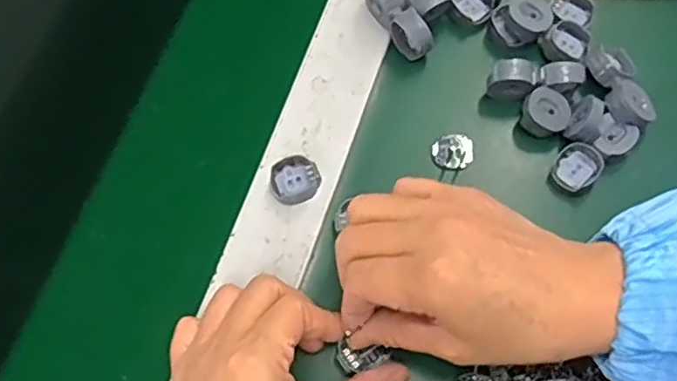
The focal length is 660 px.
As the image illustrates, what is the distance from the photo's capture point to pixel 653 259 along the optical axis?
28.4cm

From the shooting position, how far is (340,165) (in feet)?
1.287

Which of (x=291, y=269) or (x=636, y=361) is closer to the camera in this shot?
(x=636, y=361)

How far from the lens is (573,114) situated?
386mm

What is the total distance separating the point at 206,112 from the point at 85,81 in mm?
624

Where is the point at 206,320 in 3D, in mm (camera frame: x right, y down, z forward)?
(-67, 67, 331)

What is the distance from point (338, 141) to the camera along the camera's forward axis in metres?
0.400

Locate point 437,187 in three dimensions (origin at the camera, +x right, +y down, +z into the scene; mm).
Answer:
(50, -1, 329)

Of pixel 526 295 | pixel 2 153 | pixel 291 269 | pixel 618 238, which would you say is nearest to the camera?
pixel 526 295

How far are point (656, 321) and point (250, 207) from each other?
0.733 feet

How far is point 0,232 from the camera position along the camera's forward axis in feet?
2.817

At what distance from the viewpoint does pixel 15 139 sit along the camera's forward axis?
89.7cm

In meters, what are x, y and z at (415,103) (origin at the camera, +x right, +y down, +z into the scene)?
(0.049, -0.054, 0.416)

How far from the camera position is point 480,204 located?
31.3 cm

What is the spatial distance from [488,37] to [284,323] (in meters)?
0.237

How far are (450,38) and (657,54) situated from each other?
0.130 metres

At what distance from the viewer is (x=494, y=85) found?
0.402 metres

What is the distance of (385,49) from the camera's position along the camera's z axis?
1.394ft

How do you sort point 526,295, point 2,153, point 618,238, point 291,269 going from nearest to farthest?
point 526,295 < point 618,238 < point 291,269 < point 2,153

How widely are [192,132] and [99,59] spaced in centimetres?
63.7

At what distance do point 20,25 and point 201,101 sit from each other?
0.602 metres

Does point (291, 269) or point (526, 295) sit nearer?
point (526, 295)

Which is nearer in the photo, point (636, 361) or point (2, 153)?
point (636, 361)
